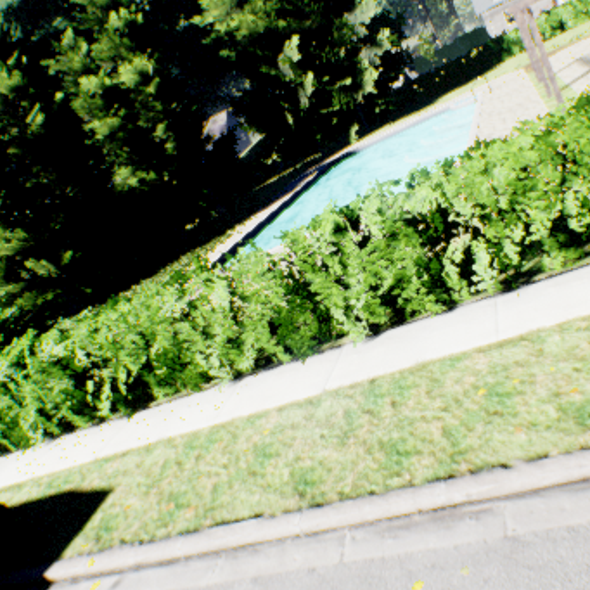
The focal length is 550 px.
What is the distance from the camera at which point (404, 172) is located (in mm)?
31268

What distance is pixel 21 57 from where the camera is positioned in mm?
26556

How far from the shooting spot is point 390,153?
113 feet

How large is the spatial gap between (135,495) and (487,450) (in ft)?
14.6

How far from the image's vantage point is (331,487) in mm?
5120

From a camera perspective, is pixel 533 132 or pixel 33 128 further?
pixel 33 128

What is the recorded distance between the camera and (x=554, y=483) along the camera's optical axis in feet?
12.8

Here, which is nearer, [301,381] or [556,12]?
[301,381]

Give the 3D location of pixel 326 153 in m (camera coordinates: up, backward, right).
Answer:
(11.22, -43.00, 2.67)

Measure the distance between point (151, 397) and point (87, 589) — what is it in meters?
4.38

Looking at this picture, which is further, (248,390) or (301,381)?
(248,390)

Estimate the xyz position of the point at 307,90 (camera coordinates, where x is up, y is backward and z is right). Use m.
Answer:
(13.87, -37.01, 1.01)

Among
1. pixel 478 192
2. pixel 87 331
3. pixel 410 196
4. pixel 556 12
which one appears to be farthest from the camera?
pixel 556 12

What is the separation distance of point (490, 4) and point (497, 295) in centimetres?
6174

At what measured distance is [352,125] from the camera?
38806 millimetres

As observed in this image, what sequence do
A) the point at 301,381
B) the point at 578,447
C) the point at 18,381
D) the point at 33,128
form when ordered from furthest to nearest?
1. the point at 33,128
2. the point at 18,381
3. the point at 301,381
4. the point at 578,447

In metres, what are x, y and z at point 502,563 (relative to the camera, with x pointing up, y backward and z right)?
(-1.77, -3.60, 1.39)

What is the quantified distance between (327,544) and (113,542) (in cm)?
278

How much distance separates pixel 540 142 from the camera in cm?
606

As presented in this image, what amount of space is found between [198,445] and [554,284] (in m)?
4.86

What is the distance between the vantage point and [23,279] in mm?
25253

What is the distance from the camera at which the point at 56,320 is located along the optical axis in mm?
27766

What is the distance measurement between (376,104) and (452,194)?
33.6 metres
